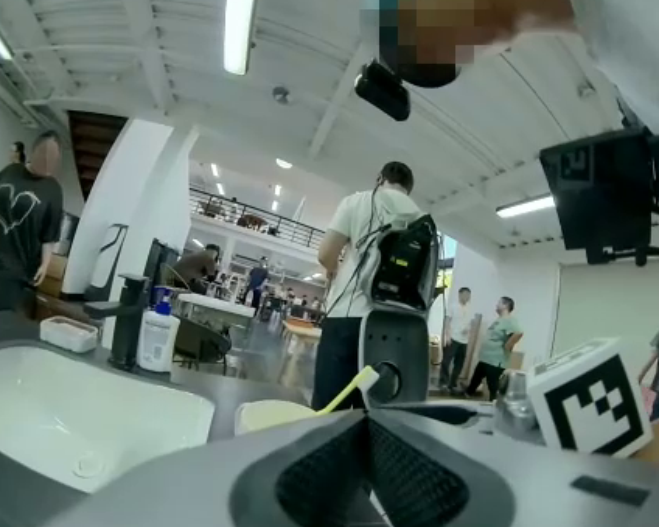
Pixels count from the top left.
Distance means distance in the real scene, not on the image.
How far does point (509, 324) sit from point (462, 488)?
My estimate is 2.857 metres.

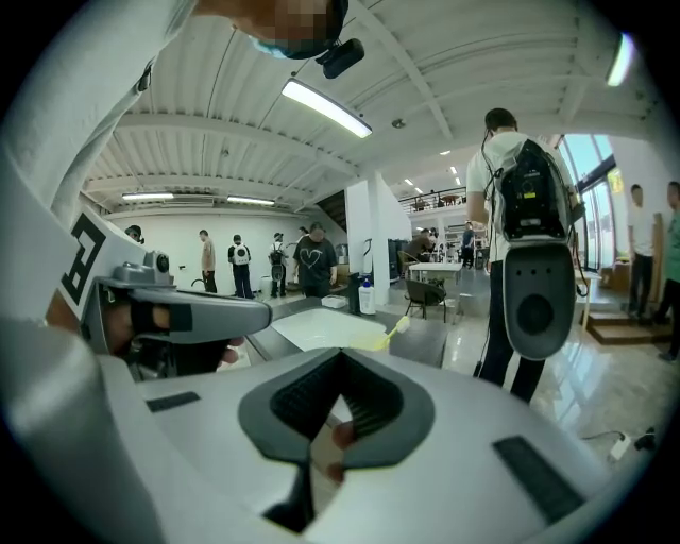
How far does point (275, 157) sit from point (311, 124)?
My estimate is 0.697 metres.

